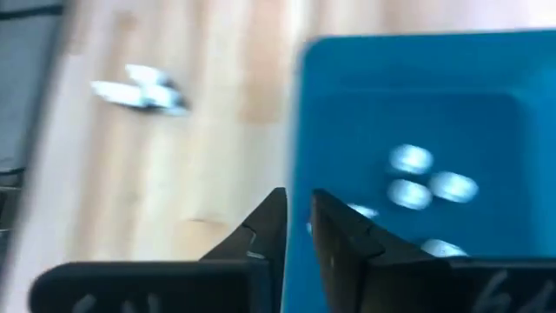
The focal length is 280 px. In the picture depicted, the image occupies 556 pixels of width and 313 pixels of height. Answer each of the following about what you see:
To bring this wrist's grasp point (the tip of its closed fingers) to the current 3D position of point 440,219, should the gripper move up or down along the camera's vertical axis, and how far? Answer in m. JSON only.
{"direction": "down", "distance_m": 0.030}

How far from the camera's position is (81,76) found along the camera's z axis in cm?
32.2

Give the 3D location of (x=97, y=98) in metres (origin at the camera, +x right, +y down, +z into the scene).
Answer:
(-0.196, -0.063, 0.310)

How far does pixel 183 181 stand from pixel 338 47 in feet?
0.584

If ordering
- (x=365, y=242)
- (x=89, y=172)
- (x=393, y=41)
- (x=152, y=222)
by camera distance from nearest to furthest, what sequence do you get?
(x=365, y=242) < (x=393, y=41) < (x=152, y=222) < (x=89, y=172)

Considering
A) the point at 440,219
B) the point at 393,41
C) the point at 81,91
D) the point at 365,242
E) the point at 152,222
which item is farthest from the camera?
the point at 81,91

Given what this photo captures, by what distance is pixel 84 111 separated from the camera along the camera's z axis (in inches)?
12.19

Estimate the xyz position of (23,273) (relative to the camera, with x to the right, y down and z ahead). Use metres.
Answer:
(-0.252, 0.118, 0.281)

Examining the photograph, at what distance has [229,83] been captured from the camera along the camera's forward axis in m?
0.279

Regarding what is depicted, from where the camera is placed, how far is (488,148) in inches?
8.58

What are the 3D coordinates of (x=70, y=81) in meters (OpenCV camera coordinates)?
(-0.236, -0.086, 0.324)

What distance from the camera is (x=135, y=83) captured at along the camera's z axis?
0.994 feet

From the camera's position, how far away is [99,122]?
0.302 metres

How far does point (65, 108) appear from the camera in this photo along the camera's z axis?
1.038ft

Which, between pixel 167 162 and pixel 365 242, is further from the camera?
pixel 167 162

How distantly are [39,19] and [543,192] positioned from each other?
55.1 cm

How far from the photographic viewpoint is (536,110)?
21.3 centimetres

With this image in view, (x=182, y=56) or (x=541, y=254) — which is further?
(x=182, y=56)

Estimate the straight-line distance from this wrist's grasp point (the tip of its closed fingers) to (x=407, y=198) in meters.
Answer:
0.137

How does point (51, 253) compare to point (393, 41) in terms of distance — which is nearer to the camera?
point (393, 41)

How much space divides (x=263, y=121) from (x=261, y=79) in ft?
0.140

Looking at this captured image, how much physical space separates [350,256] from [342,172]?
17.5cm

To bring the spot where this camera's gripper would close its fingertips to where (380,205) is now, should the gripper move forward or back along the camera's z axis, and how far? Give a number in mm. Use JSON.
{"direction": "forward", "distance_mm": 116}

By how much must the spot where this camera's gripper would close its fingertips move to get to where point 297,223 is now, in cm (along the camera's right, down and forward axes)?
(0.7, 3.5, 11.5)

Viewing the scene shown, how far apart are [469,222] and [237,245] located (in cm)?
21.3

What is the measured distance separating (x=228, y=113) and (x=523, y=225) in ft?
0.827

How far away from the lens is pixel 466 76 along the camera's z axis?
0.216m
